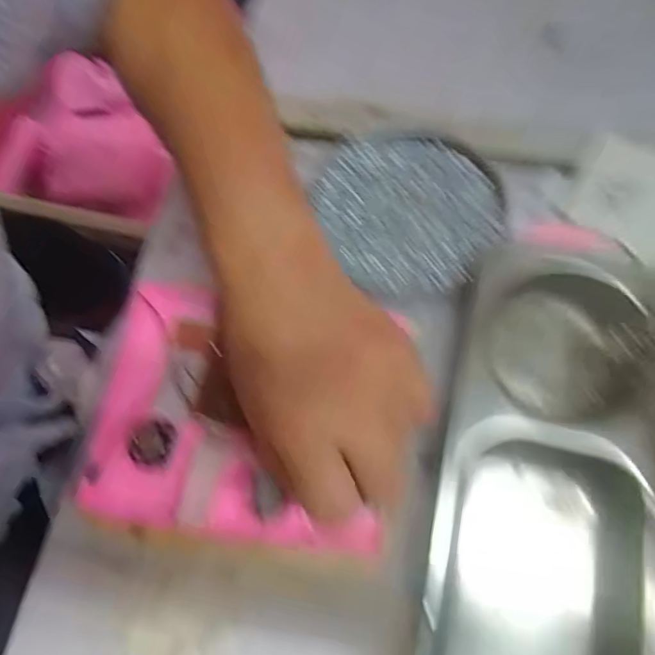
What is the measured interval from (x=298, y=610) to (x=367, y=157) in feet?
0.981

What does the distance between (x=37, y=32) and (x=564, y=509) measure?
370 mm

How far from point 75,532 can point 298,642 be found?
0.477ft

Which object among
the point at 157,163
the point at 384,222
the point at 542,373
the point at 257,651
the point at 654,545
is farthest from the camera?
the point at 157,163

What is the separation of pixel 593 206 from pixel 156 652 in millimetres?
398

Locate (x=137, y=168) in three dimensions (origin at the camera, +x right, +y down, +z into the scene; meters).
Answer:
(-0.299, -0.250, 0.765)

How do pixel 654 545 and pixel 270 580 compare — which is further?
pixel 270 580

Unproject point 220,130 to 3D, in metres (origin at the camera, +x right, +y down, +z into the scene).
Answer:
(-0.055, -0.101, 0.250)

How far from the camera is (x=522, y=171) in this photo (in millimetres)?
363

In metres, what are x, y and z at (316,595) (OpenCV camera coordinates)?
(-0.007, 0.156, 0.283)

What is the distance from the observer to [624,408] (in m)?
0.284

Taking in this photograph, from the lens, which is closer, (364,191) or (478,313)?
(478,313)

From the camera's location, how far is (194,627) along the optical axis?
271 millimetres

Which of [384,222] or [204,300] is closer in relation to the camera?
[204,300]

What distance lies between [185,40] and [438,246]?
0.196 meters

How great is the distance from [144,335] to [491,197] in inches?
9.85

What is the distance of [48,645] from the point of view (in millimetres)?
272

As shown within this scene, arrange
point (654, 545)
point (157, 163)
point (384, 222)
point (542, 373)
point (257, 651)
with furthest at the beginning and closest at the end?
point (157, 163) > point (384, 222) > point (542, 373) > point (257, 651) > point (654, 545)

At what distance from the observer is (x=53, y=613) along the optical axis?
0.903 feet

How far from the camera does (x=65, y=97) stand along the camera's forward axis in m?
0.851

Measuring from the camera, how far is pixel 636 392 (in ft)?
0.920

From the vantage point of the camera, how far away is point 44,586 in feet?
0.919

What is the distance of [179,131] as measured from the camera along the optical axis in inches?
10.14
